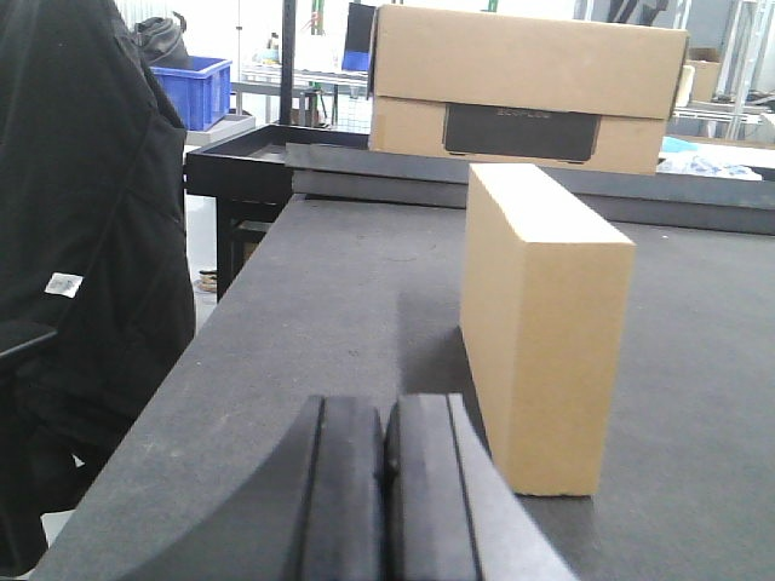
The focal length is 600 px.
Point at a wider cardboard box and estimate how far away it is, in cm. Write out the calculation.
Position in the image: (477, 85)
Opposite edges: (372, 77), (671, 103)
Apparent span = sqrt((671 - 372)^2 + (103 - 77)^2) = 300 px
Actual span: about 46.8 cm
Distance from the camera = focal length * actual span / apparent span = 600 * 46.8 / 300 = 93.6 cm
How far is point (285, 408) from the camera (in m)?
0.409
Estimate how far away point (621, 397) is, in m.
0.453
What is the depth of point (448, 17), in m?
0.881
